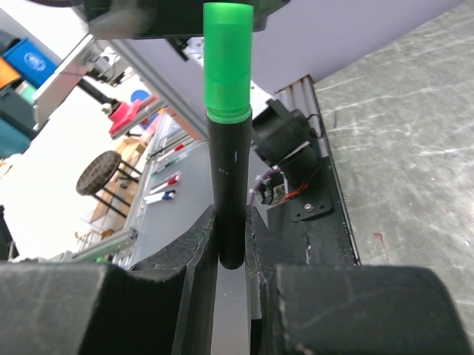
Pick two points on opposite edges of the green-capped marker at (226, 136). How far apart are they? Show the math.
Actual span ≈ 1.5 cm
Opposite edges: (208, 136), (250, 136)
Span in the image = 250 − 208 = 42 px
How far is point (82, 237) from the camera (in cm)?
209.6
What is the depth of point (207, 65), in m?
0.090
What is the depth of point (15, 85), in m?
2.278
